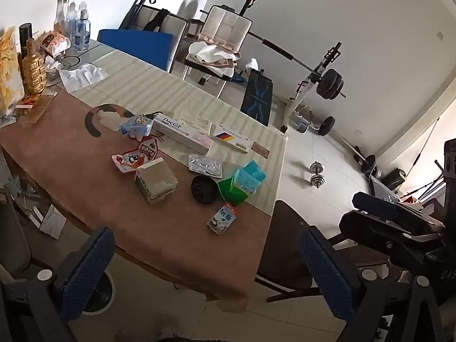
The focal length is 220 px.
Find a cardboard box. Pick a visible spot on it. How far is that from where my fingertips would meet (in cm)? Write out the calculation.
Where the fingertips would meet: pixel (205, 220), depth: about 13.1 cm
Cardboard box: pixel (157, 180), depth: about 53.4 cm
Ahead = object depth - fingertip depth = 53.4 - 13.1 = 40.3 cm
Right of the fingertips: about -11.9 cm
Down from the fingertips: about 1.0 cm
Total distance = sqrt(ahead^2 + right^2 + down^2) = sqrt(40.3^2 + (-11.9)^2 + 1.0^2) = 42.0 cm
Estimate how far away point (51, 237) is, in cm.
96.2
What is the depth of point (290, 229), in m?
1.056
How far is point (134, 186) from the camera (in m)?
0.577
